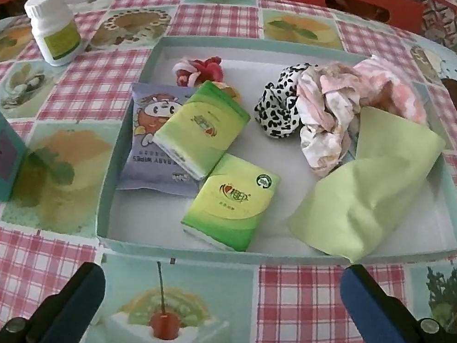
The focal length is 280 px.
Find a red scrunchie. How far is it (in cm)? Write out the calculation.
Location: (199, 70)
Edges: (174, 74), (222, 69)
Span in pixels = sqrt((222 - 174)**2 + (74 - 69)**2) = 48 px
True span ~ 4.6 cm
Distance from the camera = focal length * true span / span in pixels = 280 * 4.6 / 48 = 26.8 cm
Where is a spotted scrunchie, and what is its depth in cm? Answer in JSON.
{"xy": [280, 110], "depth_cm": 23.5}
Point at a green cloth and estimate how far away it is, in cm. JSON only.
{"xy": [367, 198], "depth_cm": 18.1}
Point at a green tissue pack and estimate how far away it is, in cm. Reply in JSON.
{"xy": [231, 200], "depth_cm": 18.8}
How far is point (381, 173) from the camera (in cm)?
19.2
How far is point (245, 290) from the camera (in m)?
0.183
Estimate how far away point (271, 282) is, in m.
0.186
